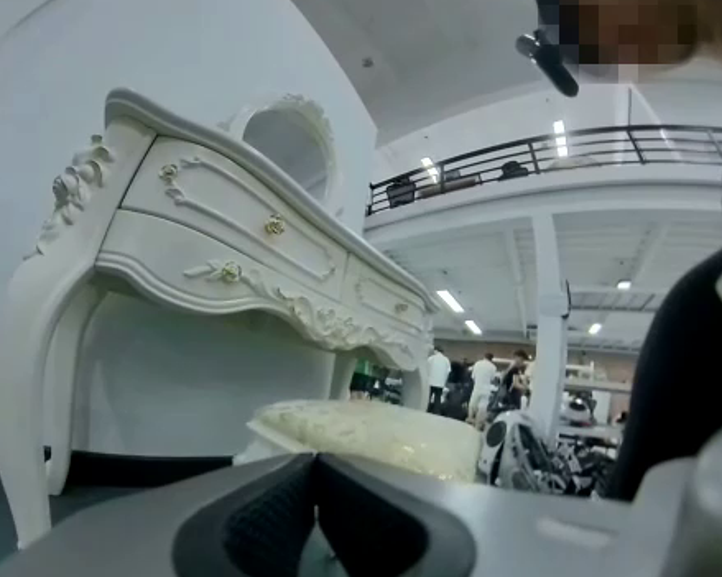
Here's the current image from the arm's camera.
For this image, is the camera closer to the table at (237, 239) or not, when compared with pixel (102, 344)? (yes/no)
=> yes
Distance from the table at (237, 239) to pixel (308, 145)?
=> 38.2 inches
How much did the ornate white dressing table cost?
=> The photo can't show what the dressing table cost.
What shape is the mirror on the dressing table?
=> The mirror looks oval or rounded, with an ornate frame.
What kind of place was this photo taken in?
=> A large indoor hall with an upper balcony
